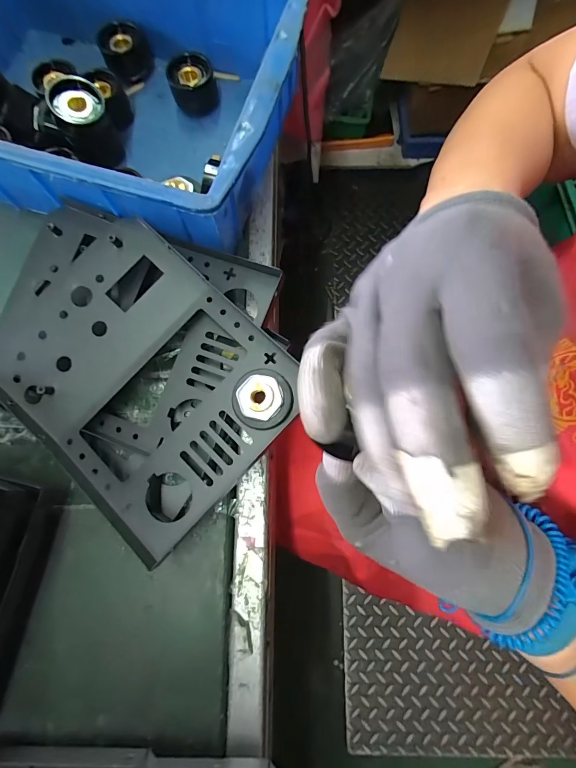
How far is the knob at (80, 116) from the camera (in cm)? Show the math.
Edge pixels: (63, 76), (113, 168)
Actual span ≈ 8.3 cm
Apparent span = √((113 − 63)² + (168 − 76)²) = 105 px
Focal length ≈ 380 px
Depth = focal length × actual span / apparent span = 380 × 8.3 / 105 = 30.0 cm
